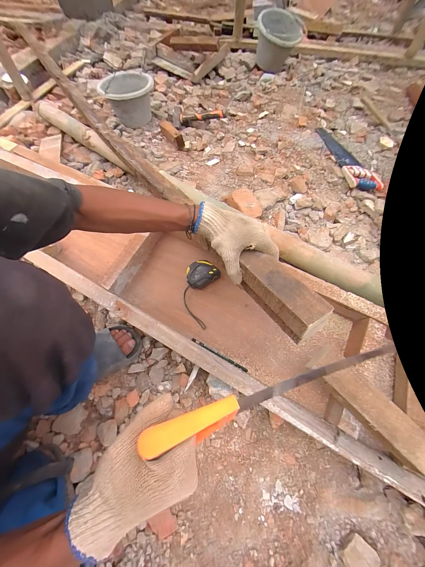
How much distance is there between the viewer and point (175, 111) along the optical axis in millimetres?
1068

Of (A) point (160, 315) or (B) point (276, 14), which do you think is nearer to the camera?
(A) point (160, 315)

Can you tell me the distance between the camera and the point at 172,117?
1.072m

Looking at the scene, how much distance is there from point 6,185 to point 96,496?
12.39 inches

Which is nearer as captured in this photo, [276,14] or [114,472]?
[114,472]

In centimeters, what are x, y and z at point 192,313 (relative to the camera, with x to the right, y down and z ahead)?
(-5.2, 7.6, 54.9)

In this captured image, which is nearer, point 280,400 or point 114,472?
point 114,472

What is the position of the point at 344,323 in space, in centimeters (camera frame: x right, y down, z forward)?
(31.1, 9.4, 50.7)

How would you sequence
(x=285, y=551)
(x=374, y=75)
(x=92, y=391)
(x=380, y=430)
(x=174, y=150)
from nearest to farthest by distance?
(x=380, y=430) < (x=285, y=551) < (x=92, y=391) < (x=174, y=150) < (x=374, y=75)

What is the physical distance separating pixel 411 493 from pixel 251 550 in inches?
11.56

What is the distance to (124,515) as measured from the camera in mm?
191

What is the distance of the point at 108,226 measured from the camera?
13.58 inches

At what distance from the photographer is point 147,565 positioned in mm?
385

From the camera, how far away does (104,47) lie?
1.510m

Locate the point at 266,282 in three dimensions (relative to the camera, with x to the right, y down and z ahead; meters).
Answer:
(0.088, -0.001, 0.351)

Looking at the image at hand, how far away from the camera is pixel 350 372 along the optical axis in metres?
0.384

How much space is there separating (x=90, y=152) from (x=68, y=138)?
17.5cm

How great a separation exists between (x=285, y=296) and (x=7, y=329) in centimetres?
31.9

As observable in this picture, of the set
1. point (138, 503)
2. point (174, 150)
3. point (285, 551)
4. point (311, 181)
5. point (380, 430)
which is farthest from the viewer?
point (174, 150)

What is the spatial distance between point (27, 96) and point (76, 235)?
1.178 meters

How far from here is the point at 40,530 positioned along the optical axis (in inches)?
7.88

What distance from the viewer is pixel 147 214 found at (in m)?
0.340

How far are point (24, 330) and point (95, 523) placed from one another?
0.182 meters
